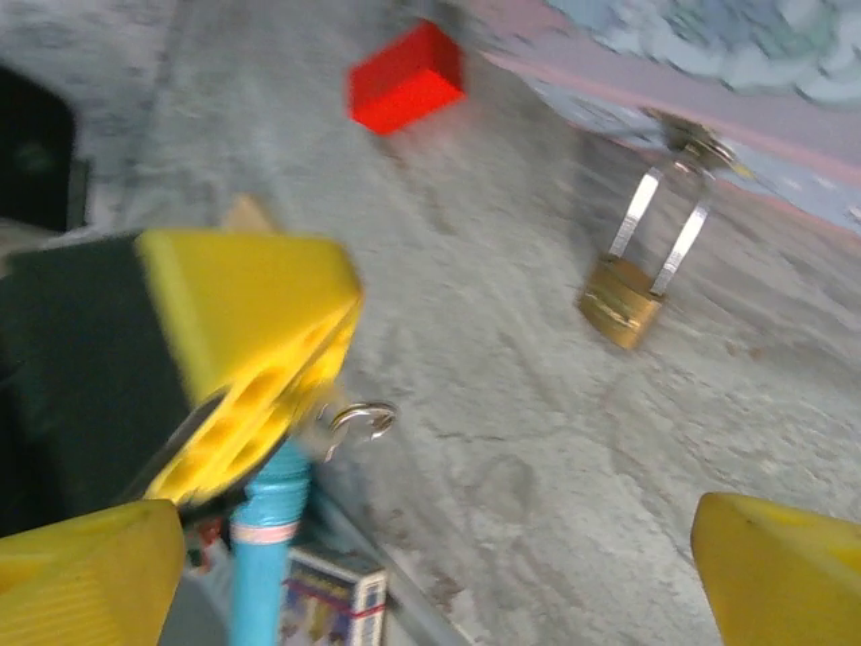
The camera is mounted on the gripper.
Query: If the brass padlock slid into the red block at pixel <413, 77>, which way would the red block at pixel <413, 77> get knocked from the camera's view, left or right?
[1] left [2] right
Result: [1] left
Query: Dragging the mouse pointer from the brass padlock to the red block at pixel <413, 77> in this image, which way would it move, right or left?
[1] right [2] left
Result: [2] left
